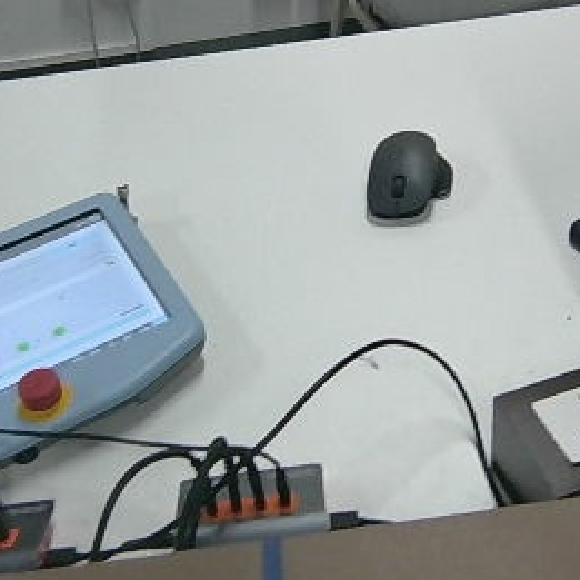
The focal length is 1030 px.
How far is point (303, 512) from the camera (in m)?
0.621
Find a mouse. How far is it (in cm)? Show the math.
Pixel: (407, 174)
Endpoints: (370, 175), (452, 175)
Span in pixels = 452 - 370 = 82 px
Actual span ≈ 7.5 cm
Distance from the camera = focal length × actual span / span in pixels = 1030 × 7.5 / 82 = 94.2 cm
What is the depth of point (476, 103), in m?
1.002
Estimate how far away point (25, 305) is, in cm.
79.3
